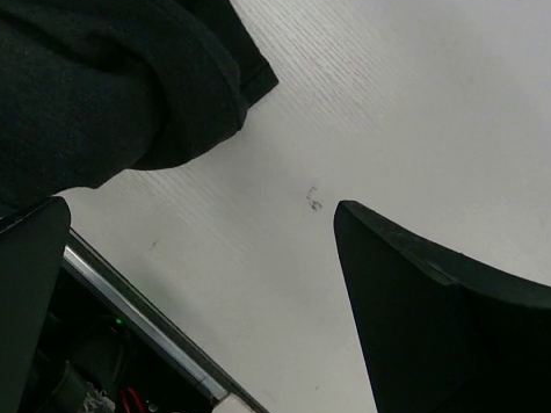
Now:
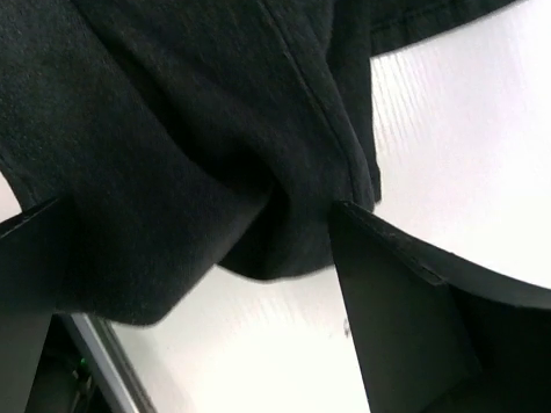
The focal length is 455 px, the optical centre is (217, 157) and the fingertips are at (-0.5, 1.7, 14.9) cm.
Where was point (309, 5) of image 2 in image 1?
out of view
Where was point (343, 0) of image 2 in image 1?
out of view
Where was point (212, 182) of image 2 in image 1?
[102, 75]
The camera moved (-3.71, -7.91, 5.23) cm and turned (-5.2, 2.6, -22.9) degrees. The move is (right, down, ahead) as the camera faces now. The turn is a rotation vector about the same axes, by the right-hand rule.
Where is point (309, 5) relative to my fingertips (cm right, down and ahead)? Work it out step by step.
Same point in image 1: out of view, so can't triangulate
Estimated depth ≈ 13.8 cm
Right of the camera = (x - centre x) · depth / focal length = (309 - 217) · 13.8 / 455 = 2.8 cm
Down from the camera = (y - centre y) · depth / focal length = (5 - 157) · 13.8 / 455 = -4.6 cm
Offset = (right, down, depth) - fingertips = (2.8, -4.6, 13.8) - (-0.5, 1.7, 14.9) = (3.3, -6.3, -1.1) cm
Between the fingers? no
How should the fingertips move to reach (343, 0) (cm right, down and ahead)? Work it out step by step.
Same point in image 1: out of view, so can't triangulate
Estimated depth ≈ 20.9 cm
Right of the camera = (x - centre x) · depth / focal length = (343 - 217) · 20.9 / 455 = 5.8 cm
Down from the camera = (y - centre y) · depth / focal length = (0 - 157) · 20.9 / 455 = -7.2 cm
Offset = (right, down, depth) - fingertips = (5.8, -7.2, 20.9) - (-0.5, 1.7, 14.9) = (6.3, -8.9, 6.0) cm
Between the fingers? no
